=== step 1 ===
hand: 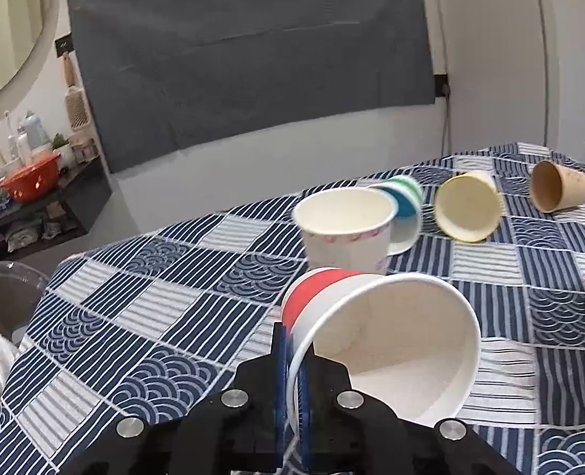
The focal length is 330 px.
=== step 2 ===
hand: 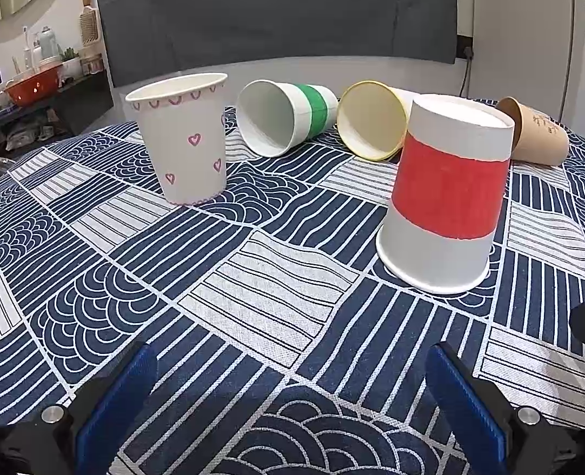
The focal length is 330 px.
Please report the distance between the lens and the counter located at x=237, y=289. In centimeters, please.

17.3

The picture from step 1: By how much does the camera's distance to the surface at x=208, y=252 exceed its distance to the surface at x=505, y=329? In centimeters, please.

16.8

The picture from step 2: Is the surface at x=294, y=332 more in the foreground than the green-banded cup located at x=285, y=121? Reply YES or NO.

YES

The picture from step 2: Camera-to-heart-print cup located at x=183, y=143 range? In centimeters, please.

20.9

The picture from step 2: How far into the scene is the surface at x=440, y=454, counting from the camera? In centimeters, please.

9.7

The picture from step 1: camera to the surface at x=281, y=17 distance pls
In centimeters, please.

83.6

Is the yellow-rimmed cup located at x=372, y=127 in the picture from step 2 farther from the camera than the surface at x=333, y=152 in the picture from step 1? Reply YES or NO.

NO

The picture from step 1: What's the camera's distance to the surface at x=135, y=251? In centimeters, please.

40.8

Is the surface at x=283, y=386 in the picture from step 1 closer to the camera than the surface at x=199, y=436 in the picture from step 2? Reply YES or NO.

YES

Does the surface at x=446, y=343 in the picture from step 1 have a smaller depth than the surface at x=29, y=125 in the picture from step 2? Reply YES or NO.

YES

